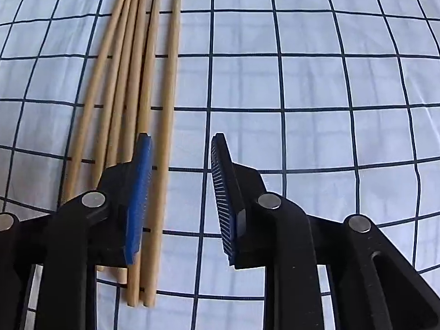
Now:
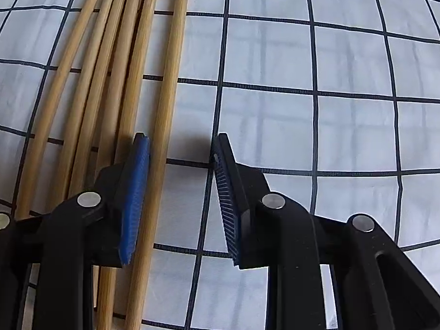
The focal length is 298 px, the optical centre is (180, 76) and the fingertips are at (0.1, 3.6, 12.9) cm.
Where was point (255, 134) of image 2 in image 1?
[237, 144]
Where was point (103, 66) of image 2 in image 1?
[119, 101]
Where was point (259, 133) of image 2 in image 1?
[239, 143]
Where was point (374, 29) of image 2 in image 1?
[333, 53]
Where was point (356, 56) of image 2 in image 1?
[316, 77]
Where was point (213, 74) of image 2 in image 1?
[203, 102]
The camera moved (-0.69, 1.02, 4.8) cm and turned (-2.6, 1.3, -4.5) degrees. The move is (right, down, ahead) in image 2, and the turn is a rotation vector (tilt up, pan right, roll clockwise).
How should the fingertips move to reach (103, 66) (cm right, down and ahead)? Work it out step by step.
In image 1: (119, 101)
Lens distortion: too large to triangulate
Depth ≈ 14.7 cm
Right of the camera = (x - centre x) × depth / focal length = (103 - 180) × 14.7 / 298 = -3.8 cm
Down from the camera = (y - centre y) × depth / focal length = (66 - 76) × 14.7 / 298 = -0.5 cm
Offset = (right, down, depth) - fingertips = (-3.8, -0.5, 14.7) - (0.1, 3.6, 12.9) = (-3.9, -4.1, 1.8) cm
Between the fingers? no
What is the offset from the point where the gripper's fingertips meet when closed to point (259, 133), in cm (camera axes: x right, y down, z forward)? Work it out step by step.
In image 1: (239, 143)
Lens distortion: small
Without the rotation = (239, 143) rotated by (2.6, -1.3, 4.5) degrees = (227, 133)
Shift in x = 227 - 259 = -32 px
Pixels from centre = 227 - 180 = 47 px
Depth = (focal length × move right - pixels from centre × move ahead) / shift = (298 × (-0.69) - 47 × 4.8) / (-32) = (-205.62 - 225.6) / (-32) = -431.22 / (-32) = 13.5 cm
Right of the camera ≈ 3.7 cm
Down from the camera ≈ 2.7 cm
Offset = (right, down, depth) - fingertips = (3.7, 2.7, 13.5) - (0.1, 3.6, 12.9) = (3.6, -0.9, 0.6) cm
Between the fingers? maybe
